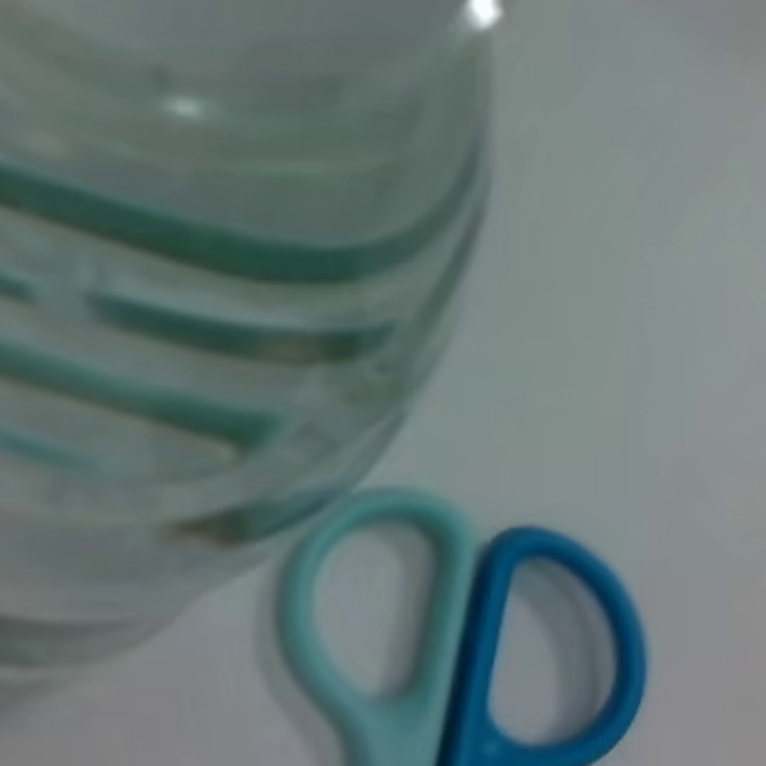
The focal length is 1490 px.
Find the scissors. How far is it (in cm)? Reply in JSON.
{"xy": [428, 745], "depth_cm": 21.5}
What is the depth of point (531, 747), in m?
0.219
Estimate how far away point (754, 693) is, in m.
0.232
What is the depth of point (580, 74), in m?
0.265
